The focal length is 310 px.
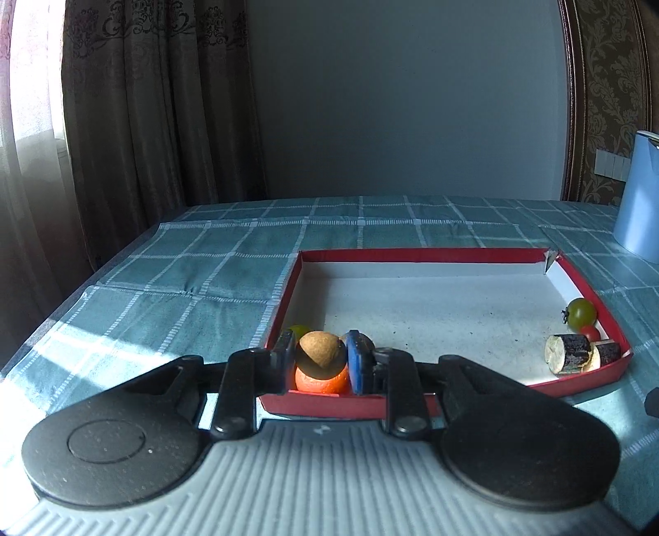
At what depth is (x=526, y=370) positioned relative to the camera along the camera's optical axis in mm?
205

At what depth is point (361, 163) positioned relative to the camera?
1180mm

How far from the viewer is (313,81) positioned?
3.527ft

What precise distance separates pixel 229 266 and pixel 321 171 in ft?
3.111

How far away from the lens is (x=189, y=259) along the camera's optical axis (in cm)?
42.1

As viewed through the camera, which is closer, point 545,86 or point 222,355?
point 222,355

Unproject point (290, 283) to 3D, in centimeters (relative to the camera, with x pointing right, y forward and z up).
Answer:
(-3.0, 29.3, -2.1)

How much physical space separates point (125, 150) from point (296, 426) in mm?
893

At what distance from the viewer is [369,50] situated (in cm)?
94.9

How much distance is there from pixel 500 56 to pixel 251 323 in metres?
1.169

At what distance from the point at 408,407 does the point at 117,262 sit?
52.0 centimetres

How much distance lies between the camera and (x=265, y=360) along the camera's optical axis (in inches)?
3.92

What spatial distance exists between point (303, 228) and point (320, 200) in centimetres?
15.4

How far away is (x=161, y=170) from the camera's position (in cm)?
76.9

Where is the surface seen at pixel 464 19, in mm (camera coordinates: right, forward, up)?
(517, 759, 873)

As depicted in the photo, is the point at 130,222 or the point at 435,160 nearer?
the point at 130,222

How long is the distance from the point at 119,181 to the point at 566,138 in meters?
1.418

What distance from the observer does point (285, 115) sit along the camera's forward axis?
3.859 ft

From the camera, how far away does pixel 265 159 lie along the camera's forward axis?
130.3cm

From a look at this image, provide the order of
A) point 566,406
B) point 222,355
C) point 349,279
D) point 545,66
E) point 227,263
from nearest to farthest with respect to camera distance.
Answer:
1. point 566,406
2. point 222,355
3. point 349,279
4. point 227,263
5. point 545,66

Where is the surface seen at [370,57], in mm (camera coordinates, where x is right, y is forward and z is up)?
(184, 963, 767)

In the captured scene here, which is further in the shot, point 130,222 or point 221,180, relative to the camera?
point 221,180

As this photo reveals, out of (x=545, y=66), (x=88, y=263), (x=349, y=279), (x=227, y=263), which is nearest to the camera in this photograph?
(x=349, y=279)
